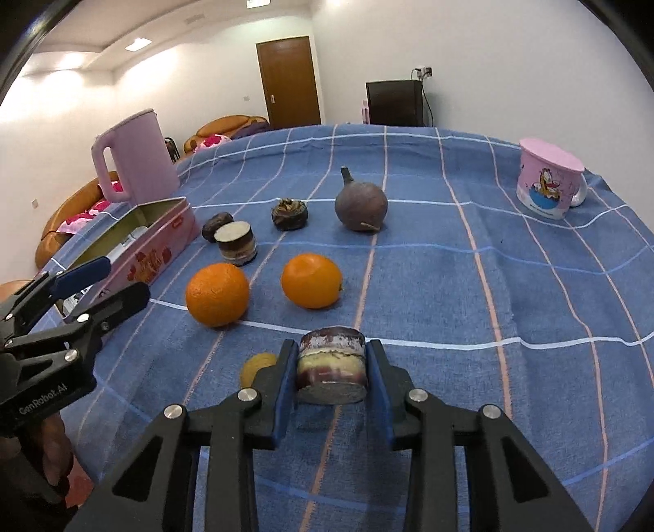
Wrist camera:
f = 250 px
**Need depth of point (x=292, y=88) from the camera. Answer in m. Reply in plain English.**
In camera coordinates, point (x=292, y=88) has a depth of 3.288 metres.

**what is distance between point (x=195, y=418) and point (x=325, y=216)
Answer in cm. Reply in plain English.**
The direct distance between point (x=195, y=418) and point (x=325, y=216) works out to 23.0 centimetres.

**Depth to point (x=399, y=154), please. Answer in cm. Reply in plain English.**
Seen from the camera, point (x=399, y=154) lies at a depth of 34.7 centimetres.

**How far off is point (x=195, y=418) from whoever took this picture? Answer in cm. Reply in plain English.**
Measured from the camera, point (x=195, y=418) is 6.7 centimetres away.

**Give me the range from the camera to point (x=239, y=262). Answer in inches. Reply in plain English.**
The z-distance from the camera to point (x=239, y=262) is 8.4 inches.

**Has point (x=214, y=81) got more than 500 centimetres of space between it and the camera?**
no

